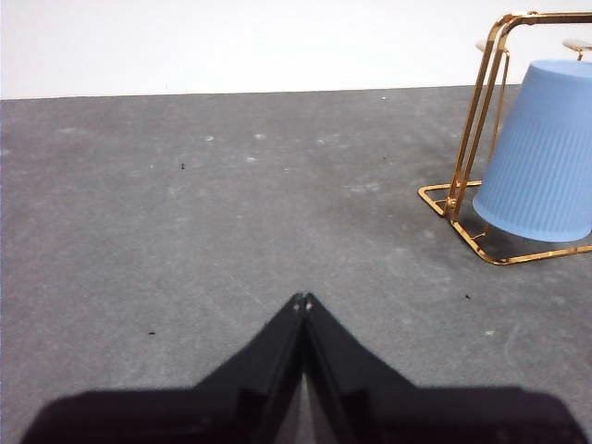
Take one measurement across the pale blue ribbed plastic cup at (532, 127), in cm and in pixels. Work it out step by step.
Actual size: about 12.0 cm
Endpoints: (532, 62), (532, 238)
Size in pixels = 238 - 62 = 176 px
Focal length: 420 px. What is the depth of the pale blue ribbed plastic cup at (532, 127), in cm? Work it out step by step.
Depth = focal length * actual size / size in pixels = 420 * 12.0 / 176 = 28.6 cm
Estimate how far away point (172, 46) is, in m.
0.680
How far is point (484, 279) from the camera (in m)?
0.328
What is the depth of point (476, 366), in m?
0.260
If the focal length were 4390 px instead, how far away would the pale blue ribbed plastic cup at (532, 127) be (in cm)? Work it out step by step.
Depth = focal length * actual size / size in pixels = 4390 * 12.0 / 176 = 299.3 cm
